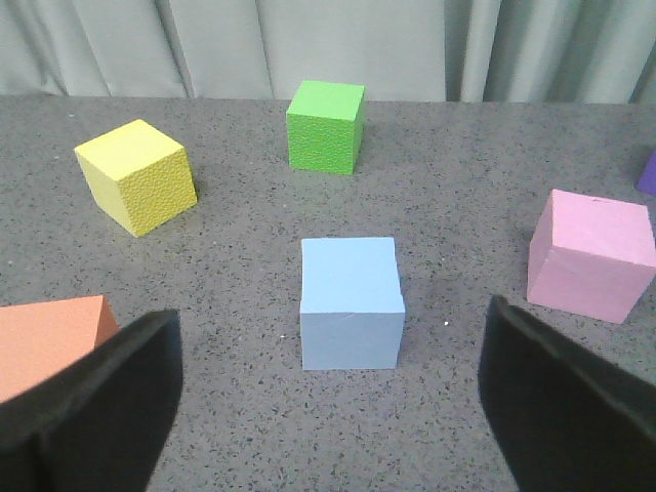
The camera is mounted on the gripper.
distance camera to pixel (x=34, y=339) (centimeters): 26.6
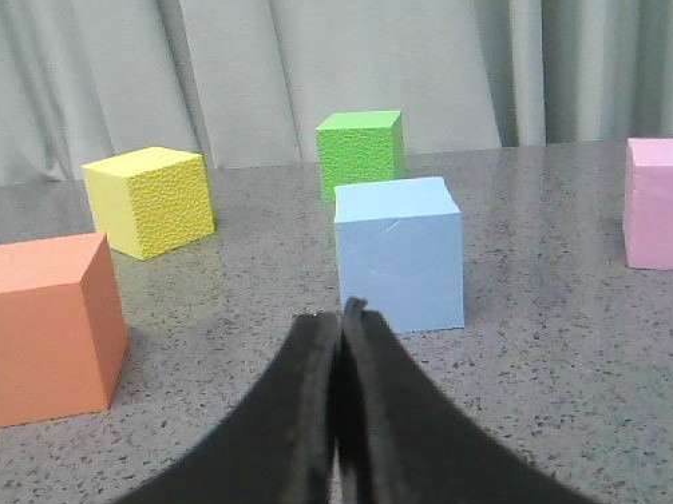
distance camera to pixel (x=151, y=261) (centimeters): 44.5
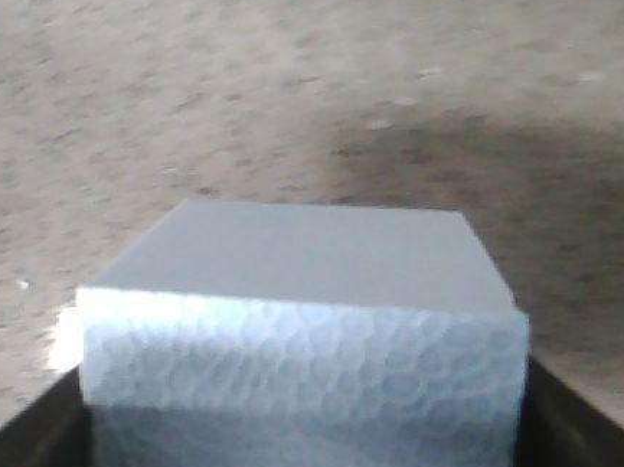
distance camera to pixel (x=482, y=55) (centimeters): 21.4
